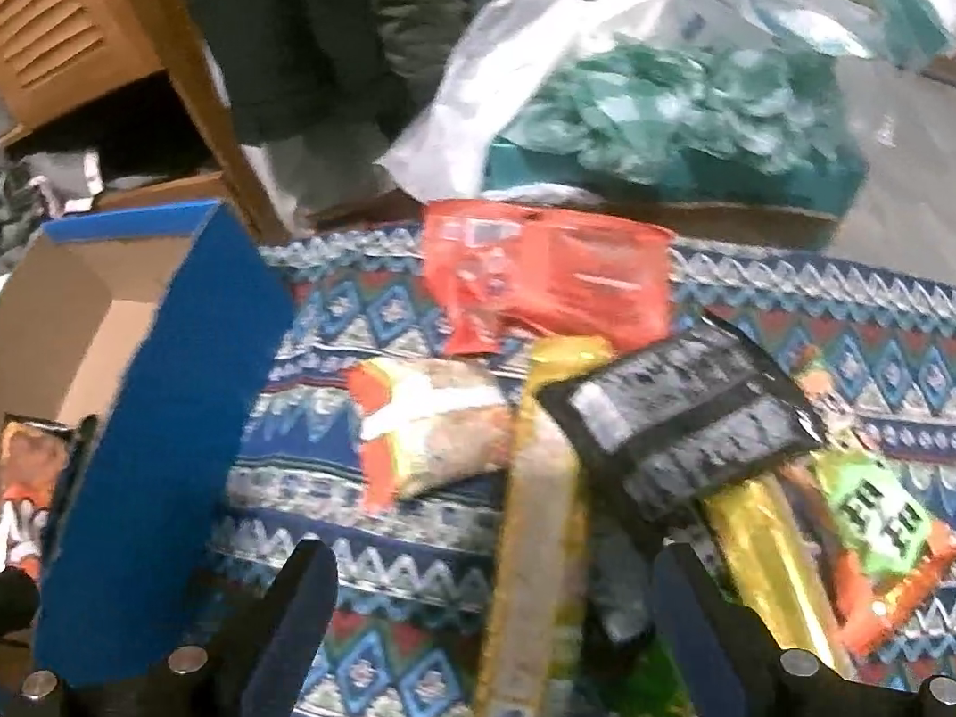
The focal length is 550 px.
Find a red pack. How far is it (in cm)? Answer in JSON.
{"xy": [564, 273], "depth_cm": 29.7}
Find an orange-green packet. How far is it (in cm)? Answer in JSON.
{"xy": [885, 540], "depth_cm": 19.6}
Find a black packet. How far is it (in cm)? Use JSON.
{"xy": [688, 416], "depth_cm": 22.1}
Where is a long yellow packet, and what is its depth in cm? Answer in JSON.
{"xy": [537, 594], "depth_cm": 22.3}
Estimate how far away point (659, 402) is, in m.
0.226
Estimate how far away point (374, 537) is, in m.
0.276
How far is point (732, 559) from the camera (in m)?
0.228
